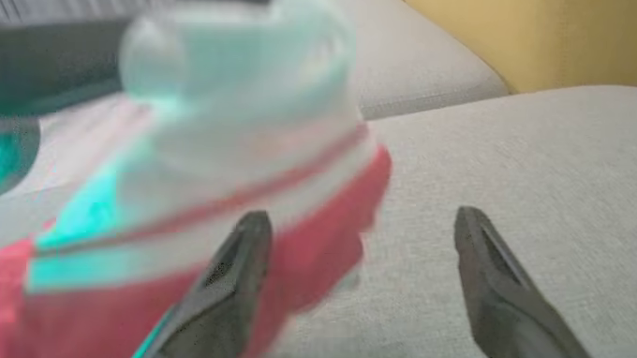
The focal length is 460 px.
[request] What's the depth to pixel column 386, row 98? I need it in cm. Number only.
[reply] 64
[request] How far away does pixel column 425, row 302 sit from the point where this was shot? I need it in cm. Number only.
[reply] 24
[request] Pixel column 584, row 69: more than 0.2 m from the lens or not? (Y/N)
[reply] Y.
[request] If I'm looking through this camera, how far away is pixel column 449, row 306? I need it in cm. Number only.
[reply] 23
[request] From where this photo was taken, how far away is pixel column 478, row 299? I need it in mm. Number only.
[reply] 85
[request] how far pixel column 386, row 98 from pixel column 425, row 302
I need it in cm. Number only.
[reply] 45
